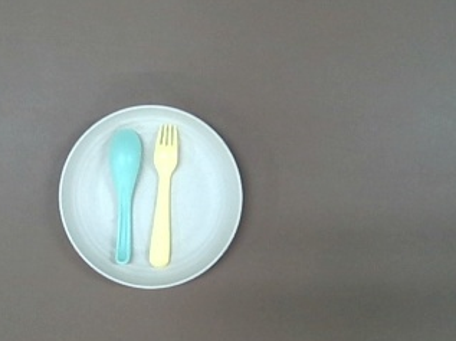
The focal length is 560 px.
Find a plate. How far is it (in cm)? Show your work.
Location: (207, 180)
Edges: (59, 197), (242, 197)
Span in pixels = 242 - 59 = 183 px
True span ~ 20.0 cm
Distance = focal length * true span / span in pixels = 560 * 20.0 / 183 = 61.2 cm
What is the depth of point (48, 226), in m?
0.623
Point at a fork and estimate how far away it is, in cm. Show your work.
Location: (166, 144)
Edges: (160, 267), (167, 124)
Span in pixels = sqrt((167 - 160)**2 + (267 - 124)**2) = 143 px
True span ~ 15.6 cm
Distance = focal length * true span / span in pixels = 560 * 15.6 / 143 = 61.1 cm
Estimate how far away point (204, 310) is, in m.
0.622
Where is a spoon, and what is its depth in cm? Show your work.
Location: (124, 144)
Edges: (125, 130), (125, 264)
Span in pixels = 264 - 130 = 134 px
True span ~ 14.7 cm
Distance = focal length * true span / span in pixels = 560 * 14.7 / 134 = 61.4 cm
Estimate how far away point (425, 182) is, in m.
0.615
